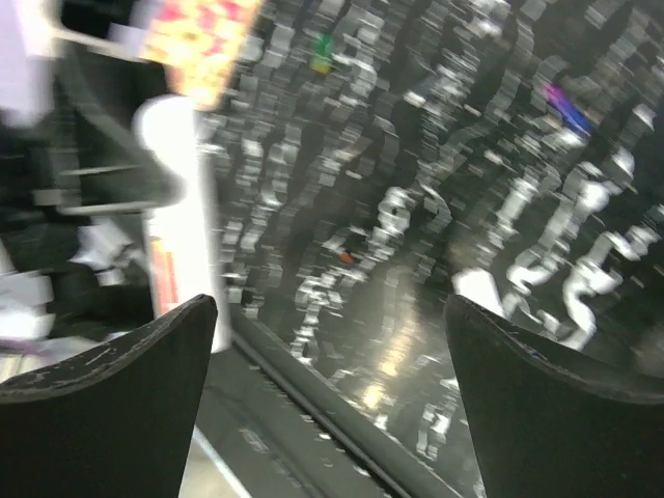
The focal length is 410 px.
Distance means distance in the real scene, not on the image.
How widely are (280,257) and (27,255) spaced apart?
0.231 meters

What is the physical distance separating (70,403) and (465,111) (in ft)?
1.194

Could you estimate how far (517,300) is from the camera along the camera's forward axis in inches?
12.47

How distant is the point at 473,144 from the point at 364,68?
0.152m

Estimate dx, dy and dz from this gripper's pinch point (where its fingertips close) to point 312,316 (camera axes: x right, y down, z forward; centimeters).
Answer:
(-2.2, 4.7, 27.6)

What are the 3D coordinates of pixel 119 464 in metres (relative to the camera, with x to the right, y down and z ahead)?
(-0.044, 0.043, 0.082)

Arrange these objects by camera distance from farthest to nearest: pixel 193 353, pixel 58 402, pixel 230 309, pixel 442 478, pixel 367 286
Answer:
pixel 230 309
pixel 367 286
pixel 442 478
pixel 193 353
pixel 58 402

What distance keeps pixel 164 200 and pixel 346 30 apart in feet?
1.096

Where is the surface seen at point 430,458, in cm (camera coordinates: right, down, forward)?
(7.9, 17.3, 34.1)

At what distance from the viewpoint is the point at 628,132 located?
288mm

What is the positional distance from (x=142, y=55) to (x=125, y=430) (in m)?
0.744

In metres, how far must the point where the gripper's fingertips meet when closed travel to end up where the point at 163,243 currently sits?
0.121

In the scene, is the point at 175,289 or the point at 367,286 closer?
the point at 175,289

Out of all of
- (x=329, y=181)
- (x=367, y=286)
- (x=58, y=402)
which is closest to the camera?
(x=58, y=402)

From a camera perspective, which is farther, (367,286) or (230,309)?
(230,309)

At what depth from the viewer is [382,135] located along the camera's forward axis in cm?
40.2

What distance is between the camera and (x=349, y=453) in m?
0.383

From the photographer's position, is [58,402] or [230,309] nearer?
[58,402]

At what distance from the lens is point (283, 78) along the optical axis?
1.605ft

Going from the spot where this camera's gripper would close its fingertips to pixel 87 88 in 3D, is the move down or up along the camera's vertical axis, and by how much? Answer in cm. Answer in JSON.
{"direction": "up", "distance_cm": 11.2}

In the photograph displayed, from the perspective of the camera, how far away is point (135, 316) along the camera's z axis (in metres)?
0.514

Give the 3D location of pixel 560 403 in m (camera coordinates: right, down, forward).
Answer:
(0.041, 0.027, 0.073)

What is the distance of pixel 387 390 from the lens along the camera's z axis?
36.9 cm

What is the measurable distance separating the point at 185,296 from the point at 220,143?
0.373 metres

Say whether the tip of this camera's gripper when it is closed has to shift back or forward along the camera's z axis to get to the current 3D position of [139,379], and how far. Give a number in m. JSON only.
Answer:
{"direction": "back", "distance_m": 0.059}

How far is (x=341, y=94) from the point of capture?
17.19 inches

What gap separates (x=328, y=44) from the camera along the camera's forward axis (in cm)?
45.5
